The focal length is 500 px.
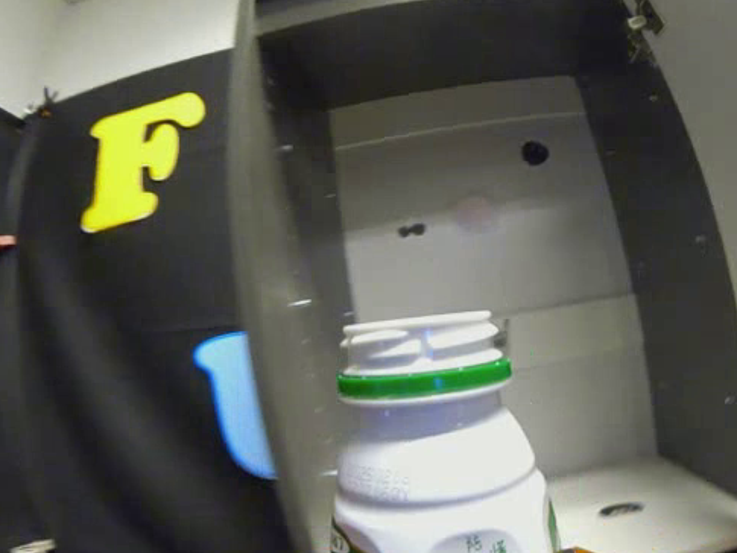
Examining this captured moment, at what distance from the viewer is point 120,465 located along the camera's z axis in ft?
2.59

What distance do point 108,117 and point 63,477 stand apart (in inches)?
34.78

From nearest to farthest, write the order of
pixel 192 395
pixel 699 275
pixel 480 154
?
1. pixel 699 275
2. pixel 480 154
3. pixel 192 395

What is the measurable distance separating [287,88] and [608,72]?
364 millimetres

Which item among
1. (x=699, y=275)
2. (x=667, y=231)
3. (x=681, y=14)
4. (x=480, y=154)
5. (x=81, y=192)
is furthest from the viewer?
(x=81, y=192)

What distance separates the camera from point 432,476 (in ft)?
0.29

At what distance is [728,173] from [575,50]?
1.095 feet

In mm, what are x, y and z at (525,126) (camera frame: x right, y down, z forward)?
(206, -238, 616)

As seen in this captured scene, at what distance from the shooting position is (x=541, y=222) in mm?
592

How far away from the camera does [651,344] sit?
0.51m

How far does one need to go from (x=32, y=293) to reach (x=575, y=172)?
1.06 meters

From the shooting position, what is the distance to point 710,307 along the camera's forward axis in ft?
1.15

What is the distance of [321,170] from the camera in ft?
1.90

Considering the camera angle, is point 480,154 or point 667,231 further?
point 480,154

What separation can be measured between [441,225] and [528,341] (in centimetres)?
20.1

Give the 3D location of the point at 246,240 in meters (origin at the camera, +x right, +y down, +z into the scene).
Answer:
(-0.086, -0.029, 0.336)

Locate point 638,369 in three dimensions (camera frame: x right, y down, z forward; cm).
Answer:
(33.9, 13.0, 53.4)

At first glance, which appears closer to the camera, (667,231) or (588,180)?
(667,231)

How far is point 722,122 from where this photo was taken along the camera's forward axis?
273 millimetres

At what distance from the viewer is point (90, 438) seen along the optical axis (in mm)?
807

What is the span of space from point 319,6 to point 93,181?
0.76 m

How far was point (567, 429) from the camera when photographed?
0.54 metres
